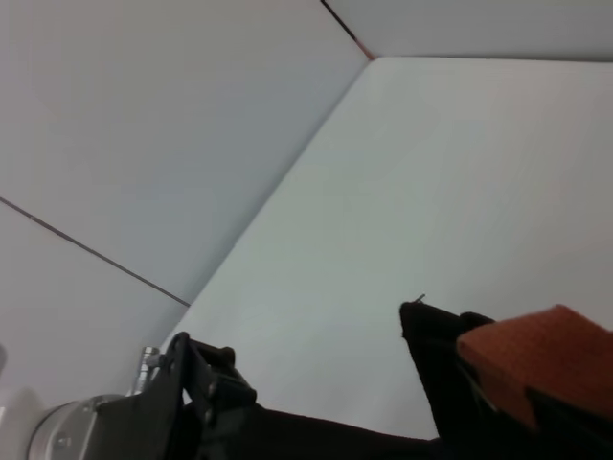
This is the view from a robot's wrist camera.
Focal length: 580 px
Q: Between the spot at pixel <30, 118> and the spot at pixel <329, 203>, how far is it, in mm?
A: approx. 324 mm
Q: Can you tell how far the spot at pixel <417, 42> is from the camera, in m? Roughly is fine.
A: approx. 0.66 m
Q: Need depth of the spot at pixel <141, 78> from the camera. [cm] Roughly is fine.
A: approx. 65 cm
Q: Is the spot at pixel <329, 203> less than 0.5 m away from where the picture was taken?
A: no
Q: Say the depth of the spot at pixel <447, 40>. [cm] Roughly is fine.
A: approx. 62 cm
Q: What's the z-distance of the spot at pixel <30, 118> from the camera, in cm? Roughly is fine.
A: approx. 60 cm
